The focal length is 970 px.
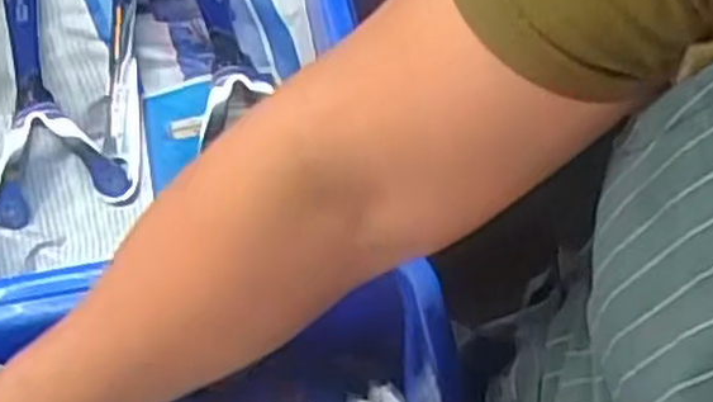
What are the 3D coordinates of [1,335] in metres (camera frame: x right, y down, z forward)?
(-0.178, 0.067, 0.483)

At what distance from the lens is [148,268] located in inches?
14.26

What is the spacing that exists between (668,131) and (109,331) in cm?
22.3

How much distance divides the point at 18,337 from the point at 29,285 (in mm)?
28

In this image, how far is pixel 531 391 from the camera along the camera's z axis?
15.16 inches

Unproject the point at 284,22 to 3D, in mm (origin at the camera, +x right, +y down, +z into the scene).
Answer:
(-50, -124, 666)

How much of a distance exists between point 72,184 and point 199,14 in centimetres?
15.3

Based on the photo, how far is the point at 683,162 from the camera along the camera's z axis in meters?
0.253

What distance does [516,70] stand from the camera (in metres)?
0.285

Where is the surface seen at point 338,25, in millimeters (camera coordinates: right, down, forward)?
(-12, -115, 634)

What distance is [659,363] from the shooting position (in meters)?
0.255

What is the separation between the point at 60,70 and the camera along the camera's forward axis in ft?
2.145

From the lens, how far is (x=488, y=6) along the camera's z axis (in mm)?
284

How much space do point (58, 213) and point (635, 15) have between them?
46.4 centimetres

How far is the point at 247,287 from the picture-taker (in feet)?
1.182

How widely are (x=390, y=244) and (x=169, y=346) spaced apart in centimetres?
9.8

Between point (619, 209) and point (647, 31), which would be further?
point (619, 209)

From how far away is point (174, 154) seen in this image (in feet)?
2.092

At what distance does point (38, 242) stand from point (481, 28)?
16.54 inches
